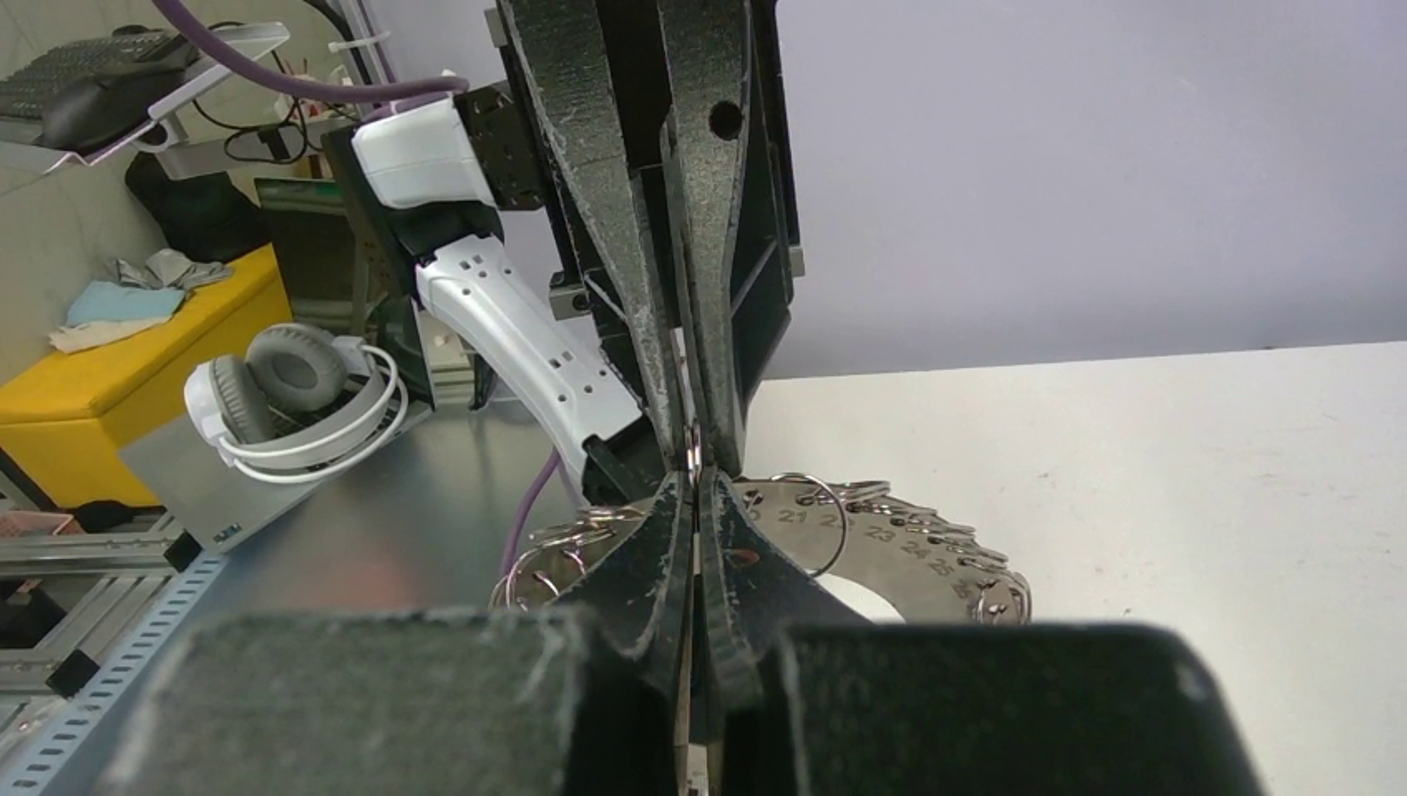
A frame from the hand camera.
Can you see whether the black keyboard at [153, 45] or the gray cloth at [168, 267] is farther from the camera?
gray cloth
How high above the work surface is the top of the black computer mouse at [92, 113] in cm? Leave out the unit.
38.8
